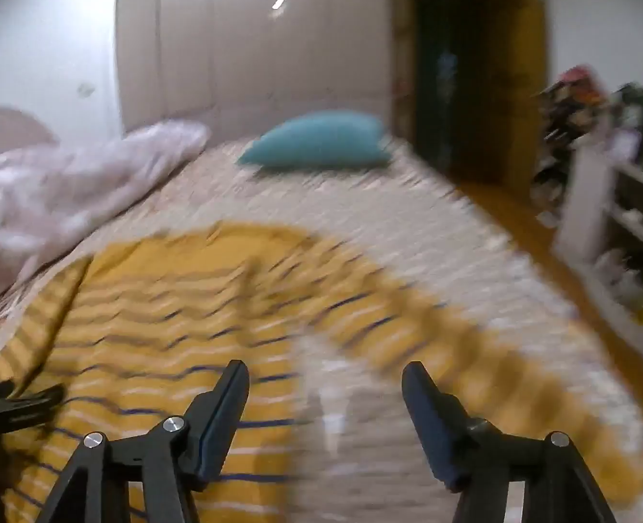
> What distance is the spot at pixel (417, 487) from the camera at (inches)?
5.8 inches.
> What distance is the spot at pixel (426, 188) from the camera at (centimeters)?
66.1 centimeters.
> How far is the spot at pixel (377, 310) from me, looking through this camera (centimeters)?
28.3 centimeters.
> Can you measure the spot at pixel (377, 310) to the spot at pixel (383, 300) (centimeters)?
1.4 centimeters.
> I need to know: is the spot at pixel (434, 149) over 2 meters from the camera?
Yep.
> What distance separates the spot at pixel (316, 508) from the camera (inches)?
5.6 inches.
